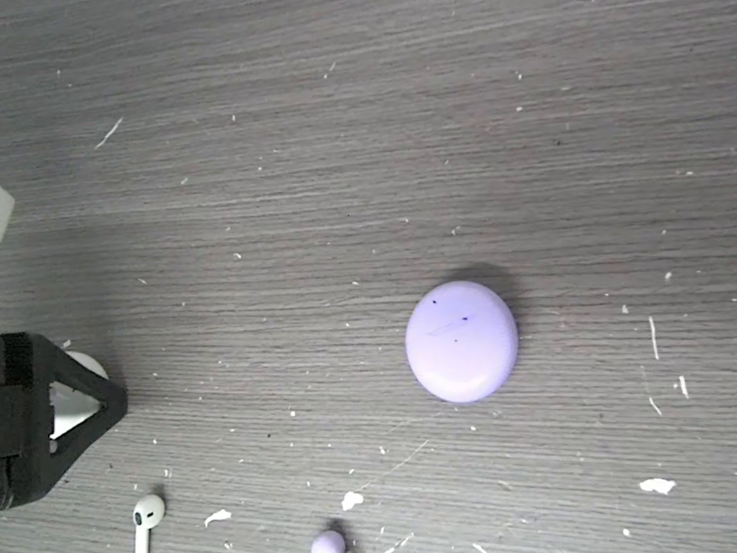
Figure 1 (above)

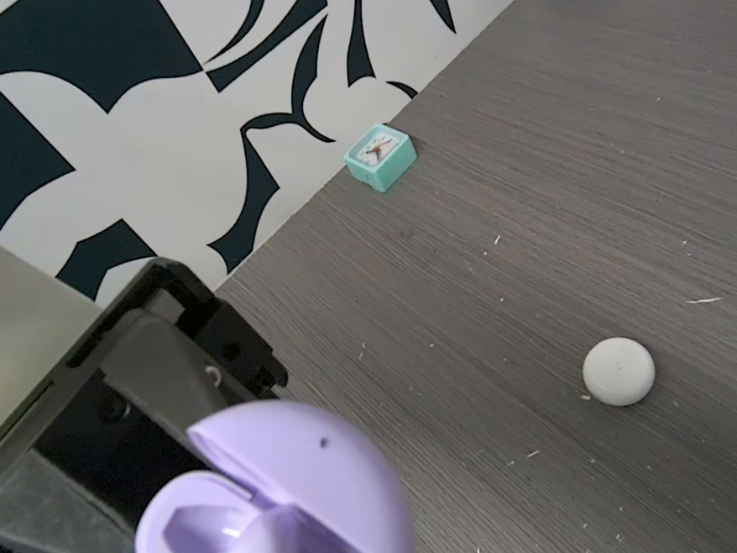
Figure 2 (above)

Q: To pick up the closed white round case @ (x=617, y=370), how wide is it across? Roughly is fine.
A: Approx. 2 in.
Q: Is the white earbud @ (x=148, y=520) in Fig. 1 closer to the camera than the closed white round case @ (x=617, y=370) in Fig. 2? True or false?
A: True.
